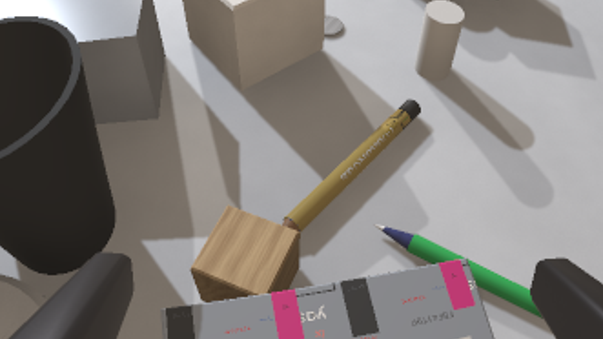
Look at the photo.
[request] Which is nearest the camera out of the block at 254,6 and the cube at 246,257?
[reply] the cube
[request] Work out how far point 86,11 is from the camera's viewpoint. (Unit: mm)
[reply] 247 millimetres
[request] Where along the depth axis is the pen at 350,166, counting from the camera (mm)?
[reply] 250 millimetres
